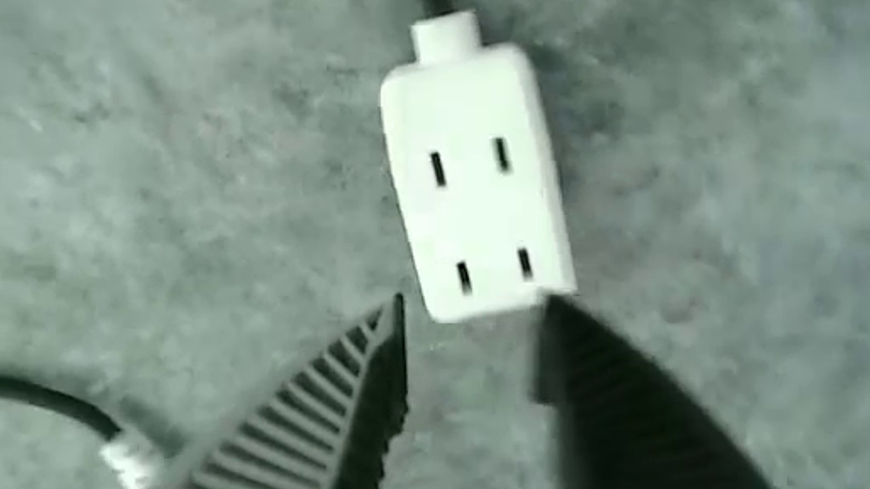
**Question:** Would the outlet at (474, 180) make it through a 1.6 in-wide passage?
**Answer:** Yes

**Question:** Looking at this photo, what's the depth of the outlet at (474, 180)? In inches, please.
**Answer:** The outlet at (474, 180) sits about 5.4 in away.

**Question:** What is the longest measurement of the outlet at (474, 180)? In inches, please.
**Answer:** Around 2.1 in, longest side.

